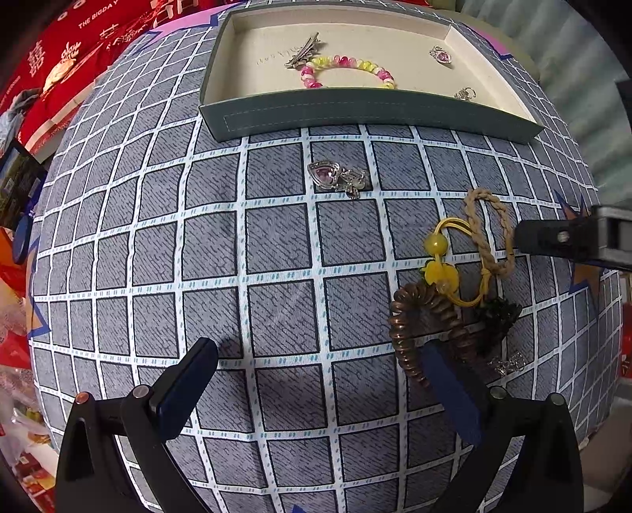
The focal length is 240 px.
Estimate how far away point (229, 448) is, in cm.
10.4
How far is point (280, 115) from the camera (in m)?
0.126
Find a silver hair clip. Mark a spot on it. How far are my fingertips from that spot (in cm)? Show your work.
Where the fingertips would meet: at (318, 333), depth ≈ 13.1 cm
Silver hair clip: at (328, 175), depth ≈ 13.2 cm
Ahead = object depth − fingertip depth = 13.2 − 13.1 = 0.1 cm
Right of the fingertips ≈ 0.5 cm
Down from the fingertips ≈ -8.9 cm
Total distance = √(ahead² + right² + down²) = √(0.1² + 0.5² + (-8.9)²) = 8.9 cm
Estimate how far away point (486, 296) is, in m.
0.124
